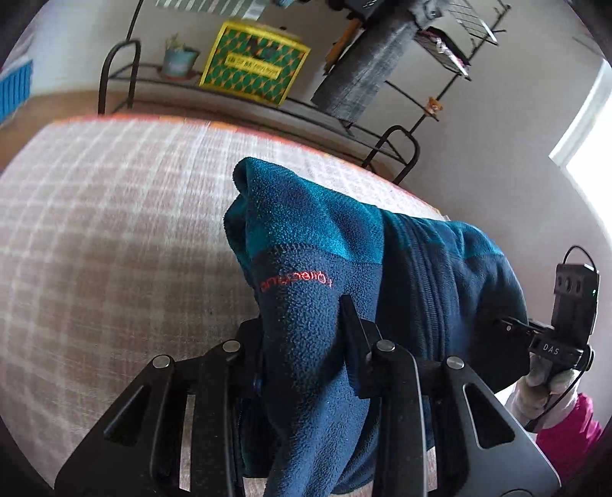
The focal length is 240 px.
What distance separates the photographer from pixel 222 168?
1.007 feet

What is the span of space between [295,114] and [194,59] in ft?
1.561

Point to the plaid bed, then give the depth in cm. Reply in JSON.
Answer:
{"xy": [115, 249], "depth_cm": 16.8}

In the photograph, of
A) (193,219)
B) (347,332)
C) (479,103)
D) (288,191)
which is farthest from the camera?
(479,103)

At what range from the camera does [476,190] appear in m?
1.046

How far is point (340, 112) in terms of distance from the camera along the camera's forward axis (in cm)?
76.8

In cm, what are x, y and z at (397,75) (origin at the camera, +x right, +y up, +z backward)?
(54.2, 99.3, -106.4)

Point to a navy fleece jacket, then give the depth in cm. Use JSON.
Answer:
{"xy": [306, 325], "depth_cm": 8.2}

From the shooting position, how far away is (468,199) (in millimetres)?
1096

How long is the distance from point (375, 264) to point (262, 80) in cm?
82.8

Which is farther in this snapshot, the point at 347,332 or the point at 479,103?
the point at 479,103

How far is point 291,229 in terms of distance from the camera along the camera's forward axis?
0.102 m

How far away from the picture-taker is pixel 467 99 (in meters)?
1.026

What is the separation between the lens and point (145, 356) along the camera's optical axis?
136mm

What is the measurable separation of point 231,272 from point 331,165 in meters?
0.325

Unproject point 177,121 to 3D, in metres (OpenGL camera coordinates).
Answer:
(-0.227, 0.210, -0.324)

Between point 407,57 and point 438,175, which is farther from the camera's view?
point 438,175

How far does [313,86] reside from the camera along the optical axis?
1.008 metres

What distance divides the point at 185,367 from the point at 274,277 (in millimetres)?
49
